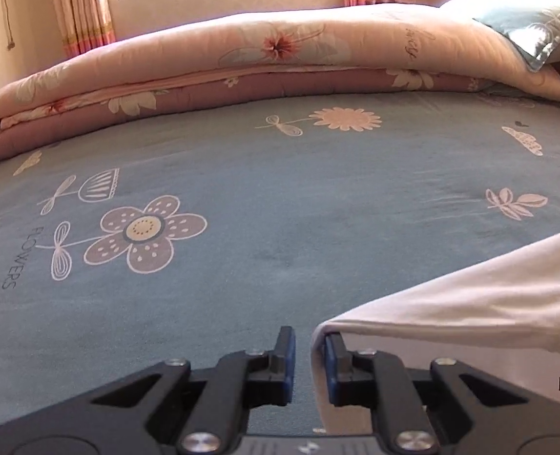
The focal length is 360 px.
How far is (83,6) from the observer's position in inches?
68.18

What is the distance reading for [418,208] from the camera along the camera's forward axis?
47.0 centimetres

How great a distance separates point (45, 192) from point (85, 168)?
98 mm

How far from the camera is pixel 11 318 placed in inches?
14.26

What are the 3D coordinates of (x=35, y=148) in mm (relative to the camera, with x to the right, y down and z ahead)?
(-688, -229, 836)

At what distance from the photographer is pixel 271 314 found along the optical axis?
1.149 ft

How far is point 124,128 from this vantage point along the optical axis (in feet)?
2.705

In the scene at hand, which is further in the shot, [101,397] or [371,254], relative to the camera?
[371,254]

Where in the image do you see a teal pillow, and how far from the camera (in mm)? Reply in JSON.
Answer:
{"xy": [542, 31], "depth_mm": 748}

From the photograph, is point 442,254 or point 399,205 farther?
point 399,205

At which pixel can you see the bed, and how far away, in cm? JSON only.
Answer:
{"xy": [312, 194], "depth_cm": 51.2}

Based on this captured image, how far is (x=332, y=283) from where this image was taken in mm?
375

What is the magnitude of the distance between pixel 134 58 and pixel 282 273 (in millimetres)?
716

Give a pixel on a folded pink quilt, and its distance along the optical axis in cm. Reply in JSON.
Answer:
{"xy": [239, 62], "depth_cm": 80.6}

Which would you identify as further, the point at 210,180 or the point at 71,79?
the point at 71,79

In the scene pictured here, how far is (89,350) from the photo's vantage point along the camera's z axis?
32.5 centimetres

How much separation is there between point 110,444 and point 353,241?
1.279 feet

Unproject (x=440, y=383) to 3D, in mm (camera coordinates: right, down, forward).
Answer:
(40, 40, 80)

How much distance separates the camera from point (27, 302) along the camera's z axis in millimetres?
381

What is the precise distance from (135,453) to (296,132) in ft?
2.213
